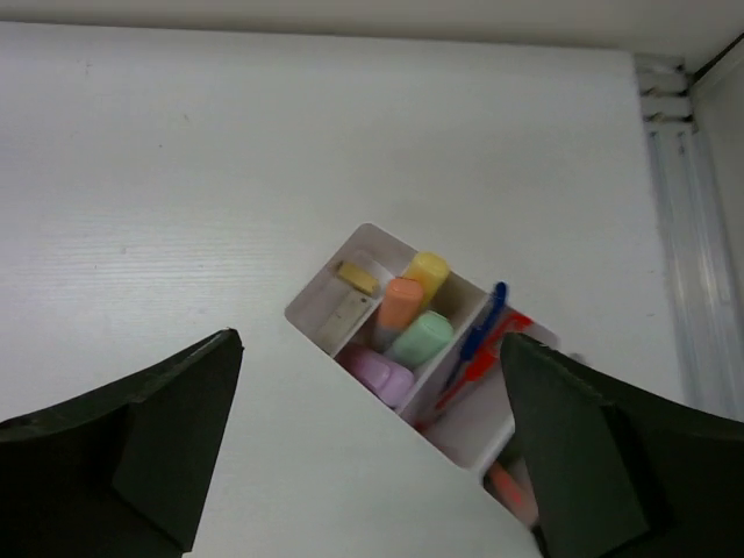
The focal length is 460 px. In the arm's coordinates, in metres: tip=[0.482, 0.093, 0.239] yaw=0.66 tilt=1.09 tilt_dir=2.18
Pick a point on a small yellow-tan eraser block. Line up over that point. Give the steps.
Small yellow-tan eraser block: at (352, 273)
Spot straight below the gripper: (351, 362)
Error right in the image ~ 0.002 m
Error up in the image ~ 0.072 m
Image right, in the arm's axes = (cos(yaw), sin(yaw)) = (cos(0.66), sin(0.66)) = (0.790, 0.613)
Image up, in the arm's axes = (-sin(yaw), cos(yaw)) = (-0.613, 0.790)
Move = error right * image right + error up * image up = 0.002 * (0.790, 0.613) + 0.072 * (-0.613, 0.790) = (-0.043, 0.058) m
Target = tip + move = (0.482, 0.093) + (-0.043, 0.058) = (0.439, 0.151) m
Length of the move = sqrt((-0.043)**2 + 0.058**2) = 0.072 m
Already lined up (within 0.02 m)? 0.072 >= 0.02, so no
